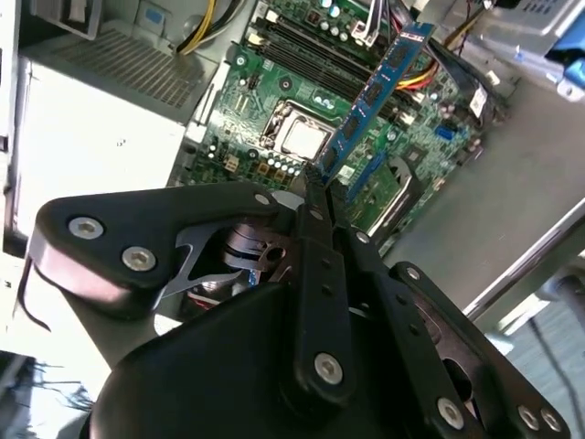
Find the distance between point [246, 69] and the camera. 312 millimeters
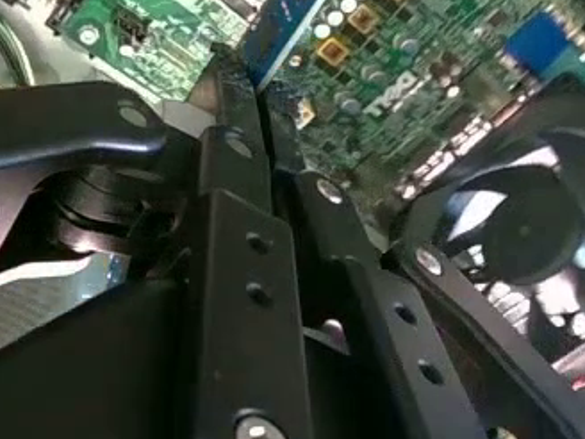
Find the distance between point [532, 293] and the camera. 244 millimeters
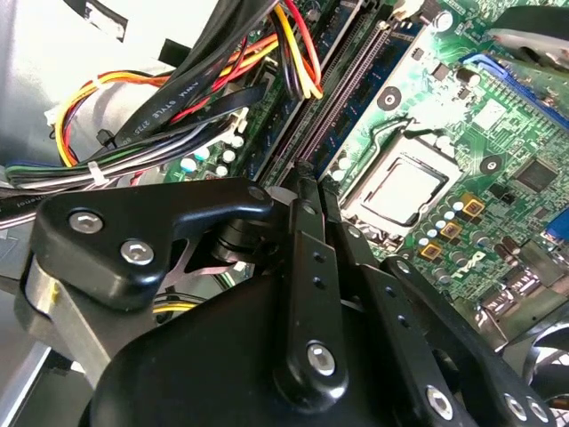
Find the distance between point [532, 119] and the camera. 181 millimeters
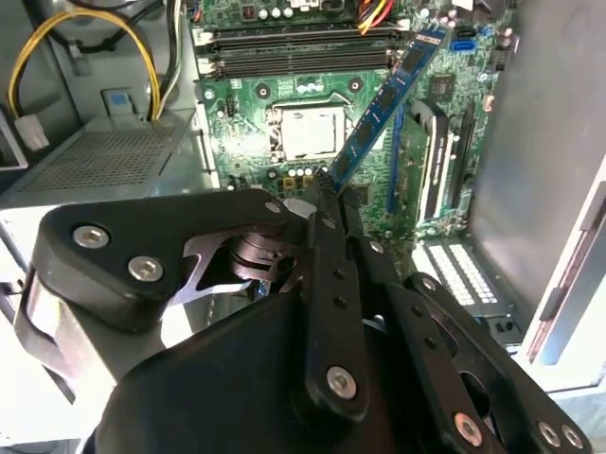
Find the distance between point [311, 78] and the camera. 299 millimeters
